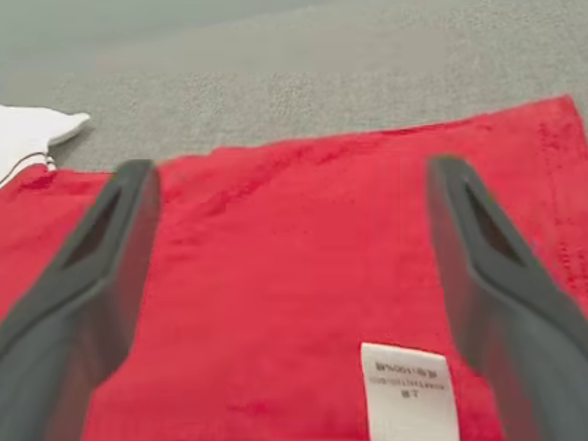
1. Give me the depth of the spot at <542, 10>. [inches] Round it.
15 in.
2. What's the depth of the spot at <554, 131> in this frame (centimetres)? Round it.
29 cm or so.
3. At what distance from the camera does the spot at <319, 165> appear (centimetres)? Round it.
Maybe 32 cm.
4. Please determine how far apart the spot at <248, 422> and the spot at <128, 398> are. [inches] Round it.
I get 2 in.
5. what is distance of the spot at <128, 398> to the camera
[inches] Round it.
About 10 in.
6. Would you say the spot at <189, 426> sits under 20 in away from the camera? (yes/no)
Yes
